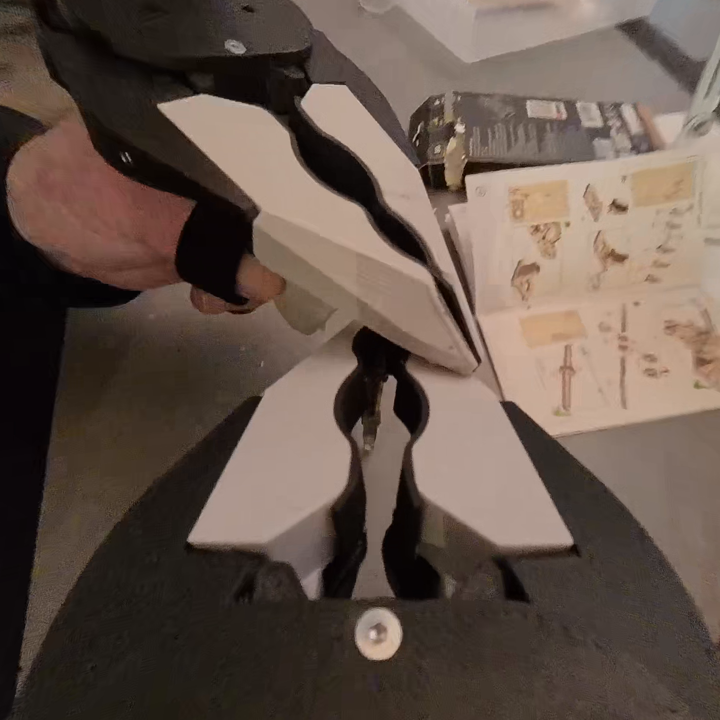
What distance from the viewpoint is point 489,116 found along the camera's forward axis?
320 millimetres

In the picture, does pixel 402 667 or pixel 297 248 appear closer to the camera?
pixel 402 667

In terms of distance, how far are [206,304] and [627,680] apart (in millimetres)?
169

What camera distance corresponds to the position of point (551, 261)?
0.832 ft

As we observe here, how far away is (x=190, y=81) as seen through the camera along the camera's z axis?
112 mm

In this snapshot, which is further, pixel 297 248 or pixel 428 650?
pixel 297 248

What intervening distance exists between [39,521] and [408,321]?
222mm

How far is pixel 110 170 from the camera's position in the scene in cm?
13.5

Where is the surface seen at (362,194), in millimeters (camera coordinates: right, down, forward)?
(1, -50, 119)

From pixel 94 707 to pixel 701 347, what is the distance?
0.322 metres

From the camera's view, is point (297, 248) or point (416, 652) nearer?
point (416, 652)

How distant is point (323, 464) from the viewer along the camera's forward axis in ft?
0.256

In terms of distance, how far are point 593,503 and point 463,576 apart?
0.087 feet

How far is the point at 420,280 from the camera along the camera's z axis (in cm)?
9.8

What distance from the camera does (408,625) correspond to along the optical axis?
5.0 centimetres

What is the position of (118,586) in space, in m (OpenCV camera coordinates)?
(-0.035, 0.033, 0.060)

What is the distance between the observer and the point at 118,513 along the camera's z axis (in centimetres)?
20.9

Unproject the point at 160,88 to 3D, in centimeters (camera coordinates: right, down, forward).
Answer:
(-5.1, -7.0, 10.6)

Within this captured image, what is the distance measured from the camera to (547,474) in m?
0.074

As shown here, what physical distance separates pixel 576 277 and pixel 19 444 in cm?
34.6

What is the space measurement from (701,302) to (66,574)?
0.400 meters
